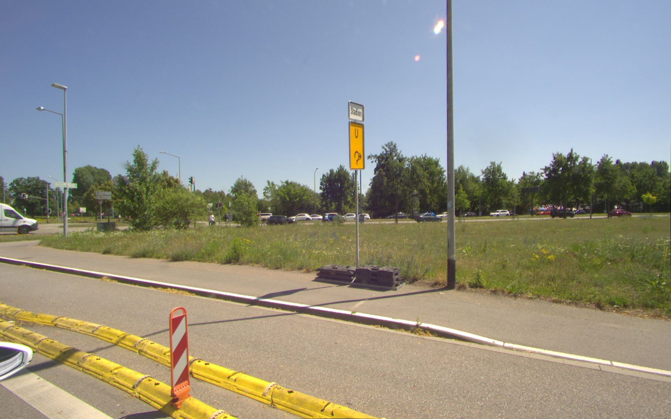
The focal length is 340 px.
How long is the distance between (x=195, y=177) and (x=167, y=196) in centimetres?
1957

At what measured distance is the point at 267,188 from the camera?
70.6m

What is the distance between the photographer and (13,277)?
888cm

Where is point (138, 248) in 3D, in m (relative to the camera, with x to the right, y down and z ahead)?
(-6.86, 1.08, 11.92)

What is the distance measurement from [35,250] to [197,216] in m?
12.3

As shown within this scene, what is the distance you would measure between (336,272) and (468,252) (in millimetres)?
5618

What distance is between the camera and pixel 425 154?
2904 inches

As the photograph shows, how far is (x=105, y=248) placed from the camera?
13.3 metres

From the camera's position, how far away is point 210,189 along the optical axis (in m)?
59.5

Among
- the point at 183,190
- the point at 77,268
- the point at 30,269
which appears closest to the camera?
the point at 77,268

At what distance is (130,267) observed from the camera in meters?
9.57

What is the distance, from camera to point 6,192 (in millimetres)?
77929

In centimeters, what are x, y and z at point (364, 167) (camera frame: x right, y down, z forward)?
(61, -98, 728)

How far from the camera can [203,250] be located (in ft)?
35.8

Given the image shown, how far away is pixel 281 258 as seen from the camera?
9.06 meters

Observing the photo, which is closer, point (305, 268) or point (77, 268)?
point (305, 268)

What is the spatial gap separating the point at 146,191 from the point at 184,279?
19.4 m

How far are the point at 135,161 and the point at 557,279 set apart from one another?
26557 millimetres

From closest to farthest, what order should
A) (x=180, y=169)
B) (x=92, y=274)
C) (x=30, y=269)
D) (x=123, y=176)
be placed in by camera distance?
(x=92, y=274) → (x=30, y=269) → (x=123, y=176) → (x=180, y=169)

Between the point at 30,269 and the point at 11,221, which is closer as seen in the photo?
the point at 30,269

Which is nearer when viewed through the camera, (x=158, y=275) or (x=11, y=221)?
(x=158, y=275)

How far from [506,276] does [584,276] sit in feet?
6.43

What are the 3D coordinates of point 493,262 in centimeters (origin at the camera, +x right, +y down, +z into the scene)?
(421, 119, 913)
